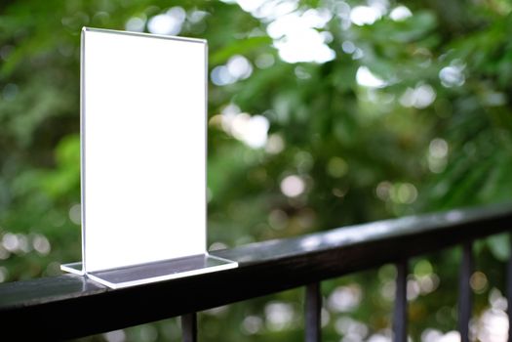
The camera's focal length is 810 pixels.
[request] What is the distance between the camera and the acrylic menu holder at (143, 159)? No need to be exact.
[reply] Estimated at 57 cm.
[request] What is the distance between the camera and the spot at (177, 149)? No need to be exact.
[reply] Estimated at 59 cm.
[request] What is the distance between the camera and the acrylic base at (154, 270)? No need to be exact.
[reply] Estimated at 56 cm.
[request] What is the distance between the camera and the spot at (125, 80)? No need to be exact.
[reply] Estimated at 55 cm.
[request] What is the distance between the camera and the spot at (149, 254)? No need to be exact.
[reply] Estimated at 57 cm.
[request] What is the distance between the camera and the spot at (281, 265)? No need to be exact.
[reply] Estimated at 64 cm.
